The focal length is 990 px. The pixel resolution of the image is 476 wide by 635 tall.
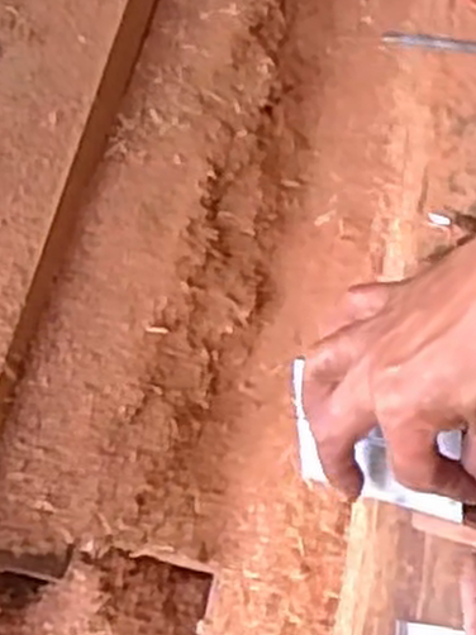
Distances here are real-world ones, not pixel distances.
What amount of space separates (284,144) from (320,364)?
0.408 m

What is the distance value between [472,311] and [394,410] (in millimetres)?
56

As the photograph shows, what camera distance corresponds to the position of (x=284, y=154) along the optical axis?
0.851 metres

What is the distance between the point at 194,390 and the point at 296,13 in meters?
0.364

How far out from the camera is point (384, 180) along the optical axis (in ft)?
2.693

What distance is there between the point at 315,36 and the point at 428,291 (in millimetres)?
518

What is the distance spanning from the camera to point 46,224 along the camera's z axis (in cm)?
75.5

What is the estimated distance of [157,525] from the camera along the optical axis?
0.764m

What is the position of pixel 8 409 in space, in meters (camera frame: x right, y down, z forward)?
(-0.168, 0.066, 0.728)

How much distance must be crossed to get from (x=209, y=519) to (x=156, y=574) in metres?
0.092

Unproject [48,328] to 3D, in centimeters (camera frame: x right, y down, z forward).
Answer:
(-14.3, 0.8, 75.1)

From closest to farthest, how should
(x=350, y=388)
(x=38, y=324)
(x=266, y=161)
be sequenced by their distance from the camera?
(x=350, y=388) → (x=38, y=324) → (x=266, y=161)

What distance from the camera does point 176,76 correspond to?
0.827 m

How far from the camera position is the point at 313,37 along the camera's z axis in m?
0.895

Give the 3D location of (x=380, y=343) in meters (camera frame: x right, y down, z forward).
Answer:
(0.065, 0.011, 0.452)

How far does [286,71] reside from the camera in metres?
0.870

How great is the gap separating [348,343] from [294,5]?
0.507 m

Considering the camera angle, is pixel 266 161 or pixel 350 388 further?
pixel 266 161

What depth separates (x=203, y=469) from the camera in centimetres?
77.8

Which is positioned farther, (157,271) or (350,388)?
(157,271)

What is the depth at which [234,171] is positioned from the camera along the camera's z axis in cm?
81.3

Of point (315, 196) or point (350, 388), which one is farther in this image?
point (315, 196)

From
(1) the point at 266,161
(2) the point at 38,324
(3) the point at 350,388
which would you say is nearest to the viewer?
(3) the point at 350,388
